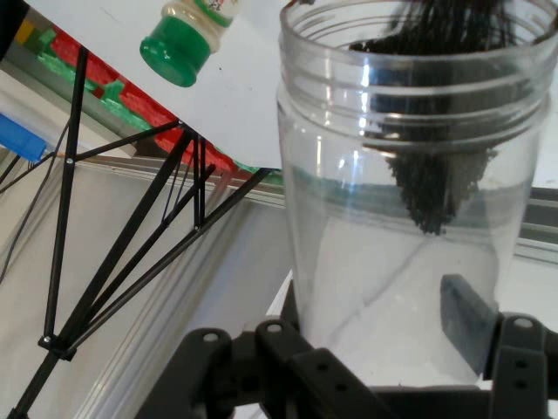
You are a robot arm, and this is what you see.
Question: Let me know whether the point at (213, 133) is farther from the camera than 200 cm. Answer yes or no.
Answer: No

